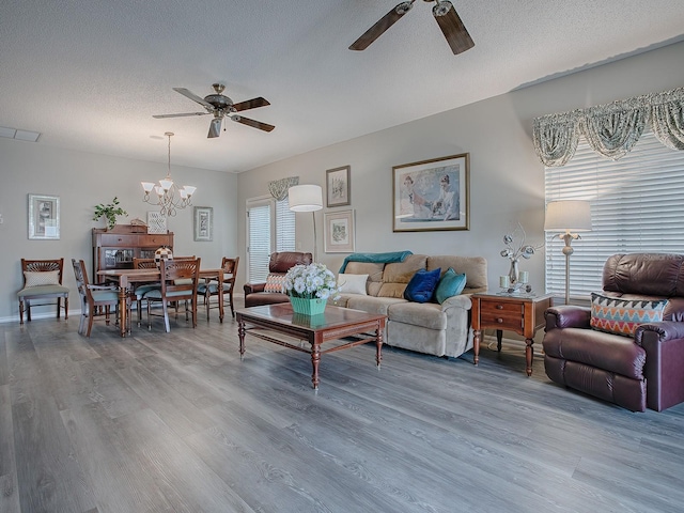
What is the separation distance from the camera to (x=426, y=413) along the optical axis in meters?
2.37

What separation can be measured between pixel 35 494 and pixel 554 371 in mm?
3191

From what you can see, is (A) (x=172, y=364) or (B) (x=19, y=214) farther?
(B) (x=19, y=214)

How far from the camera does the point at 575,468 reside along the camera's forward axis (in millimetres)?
1770

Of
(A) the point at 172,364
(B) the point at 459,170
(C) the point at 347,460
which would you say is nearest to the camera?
(C) the point at 347,460

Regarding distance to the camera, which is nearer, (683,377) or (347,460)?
(347,460)

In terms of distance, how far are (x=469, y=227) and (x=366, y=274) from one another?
4.70ft

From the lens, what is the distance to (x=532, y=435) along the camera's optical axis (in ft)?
6.82

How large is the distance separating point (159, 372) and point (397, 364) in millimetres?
2104

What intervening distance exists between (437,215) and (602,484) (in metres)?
3.28

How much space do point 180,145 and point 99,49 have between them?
9.31 ft

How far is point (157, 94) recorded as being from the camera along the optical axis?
3.89 m

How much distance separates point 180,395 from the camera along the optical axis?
2.66 metres

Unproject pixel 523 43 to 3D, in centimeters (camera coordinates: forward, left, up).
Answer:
(295, -146, 172)

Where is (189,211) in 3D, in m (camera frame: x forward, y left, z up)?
(7.35, 3.07, 0.92)

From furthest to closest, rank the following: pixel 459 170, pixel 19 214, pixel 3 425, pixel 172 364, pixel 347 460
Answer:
pixel 19 214, pixel 459 170, pixel 172 364, pixel 3 425, pixel 347 460

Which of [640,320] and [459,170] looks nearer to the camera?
[640,320]

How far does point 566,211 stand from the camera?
3105 mm

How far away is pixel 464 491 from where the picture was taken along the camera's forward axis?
161 centimetres

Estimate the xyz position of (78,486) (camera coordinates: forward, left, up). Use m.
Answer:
(1.65, 1.19, -1.04)

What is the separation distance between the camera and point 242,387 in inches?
111

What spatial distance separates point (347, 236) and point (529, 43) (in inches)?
133

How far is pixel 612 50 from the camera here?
10.1 ft
